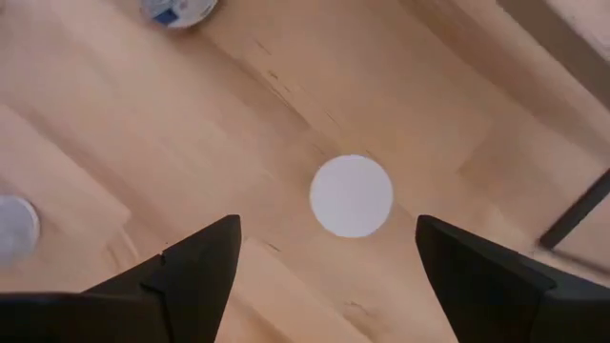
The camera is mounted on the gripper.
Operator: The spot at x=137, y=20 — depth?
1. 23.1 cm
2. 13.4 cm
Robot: 1.
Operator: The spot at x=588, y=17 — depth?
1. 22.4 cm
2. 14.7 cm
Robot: 1.
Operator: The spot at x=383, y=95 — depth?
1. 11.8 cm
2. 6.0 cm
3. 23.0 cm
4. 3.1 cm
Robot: 3.
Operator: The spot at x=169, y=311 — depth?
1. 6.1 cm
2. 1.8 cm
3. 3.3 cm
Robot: 1.
